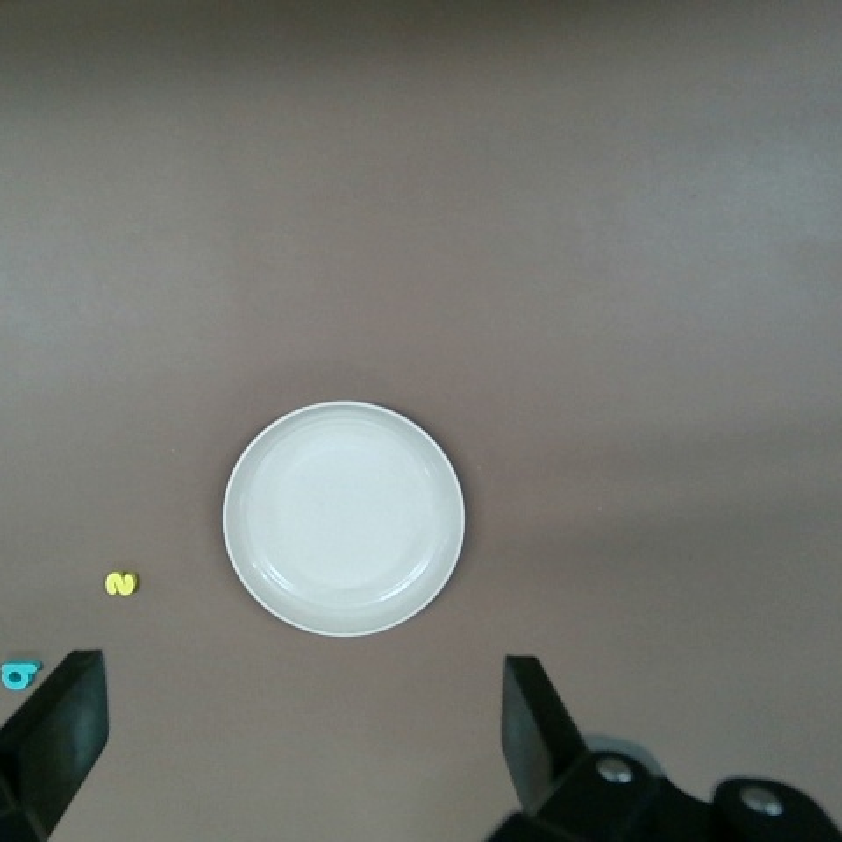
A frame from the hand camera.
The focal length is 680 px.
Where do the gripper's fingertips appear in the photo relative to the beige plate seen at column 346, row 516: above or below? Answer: below
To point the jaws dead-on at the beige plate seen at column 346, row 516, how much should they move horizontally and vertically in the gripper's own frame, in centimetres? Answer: right: 0.7, down: 6.6
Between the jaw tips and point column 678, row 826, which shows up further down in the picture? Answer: point column 678, row 826
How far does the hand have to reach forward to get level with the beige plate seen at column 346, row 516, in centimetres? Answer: 40.7
